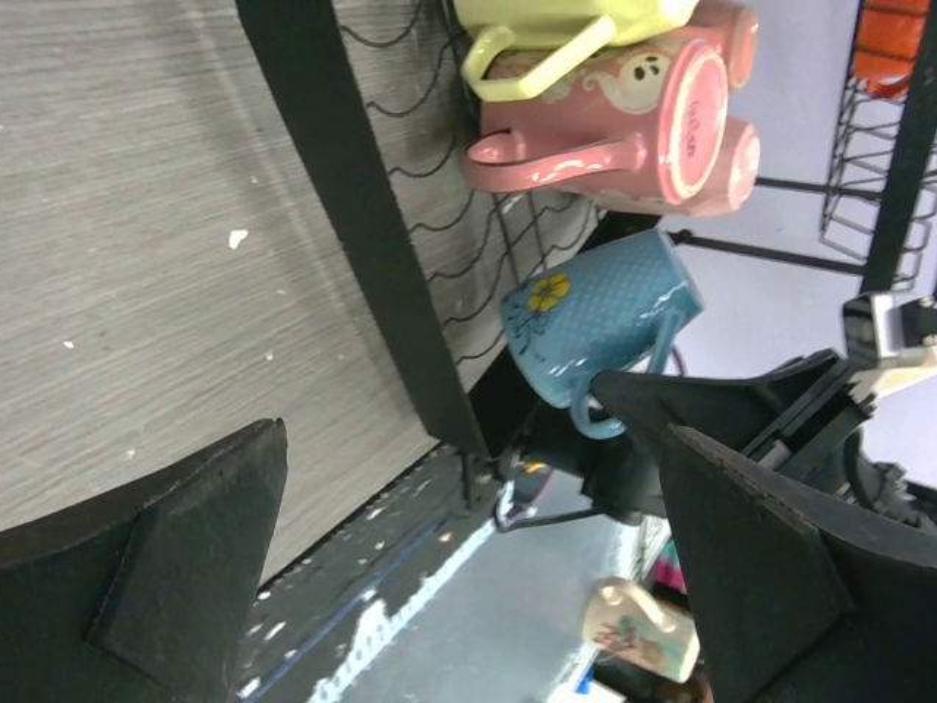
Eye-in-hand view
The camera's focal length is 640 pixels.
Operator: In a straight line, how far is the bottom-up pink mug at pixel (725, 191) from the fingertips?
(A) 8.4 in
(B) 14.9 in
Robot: (B)
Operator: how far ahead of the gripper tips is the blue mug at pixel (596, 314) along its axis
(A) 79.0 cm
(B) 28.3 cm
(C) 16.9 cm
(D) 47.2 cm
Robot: (C)
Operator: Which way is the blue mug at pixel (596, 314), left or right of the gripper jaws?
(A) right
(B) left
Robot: (A)
